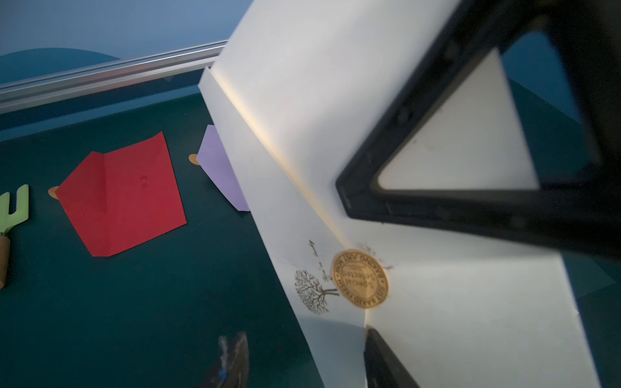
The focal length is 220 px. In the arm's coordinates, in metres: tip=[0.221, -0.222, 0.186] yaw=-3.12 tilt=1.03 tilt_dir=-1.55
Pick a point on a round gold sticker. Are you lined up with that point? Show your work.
Round gold sticker: pixel (360, 278)
Going straight down, the gripper lands at: (306, 339)
Gap right in the picture ≈ 0.021 m
Gap up in the picture ≈ 0.017 m
Picture right, in the arm's axes = (cos(yaw), sin(yaw)) = (cos(-3.12), sin(-3.12)) = (-1.000, -0.022)
Picture up, in the arm's axes = (-sin(yaw), cos(yaw)) = (0.022, -1.000)
Move = gap right × picture right + gap up × picture up = 0.021 × (-1.000, -0.022) + 0.017 × (0.022, -1.000) = (-0.021, -0.017) m
New position = tip + move = (0.221, -0.222) + (-0.021, -0.017) = (0.200, -0.239) m
Length of the move = √((-0.021)² + (-0.017)²) = 0.027 m
Lined up (within 0.02 m)? 0.027 ≥ 0.02, so no
